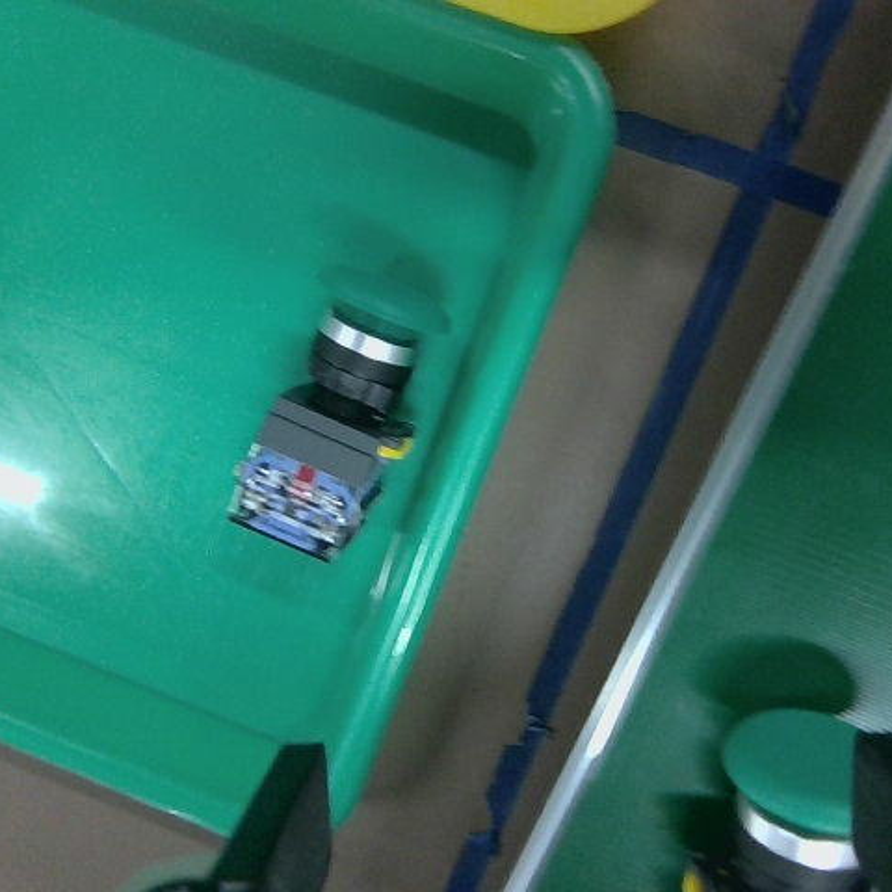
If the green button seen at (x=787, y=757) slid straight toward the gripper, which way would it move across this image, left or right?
left

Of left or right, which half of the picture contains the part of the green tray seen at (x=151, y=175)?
left

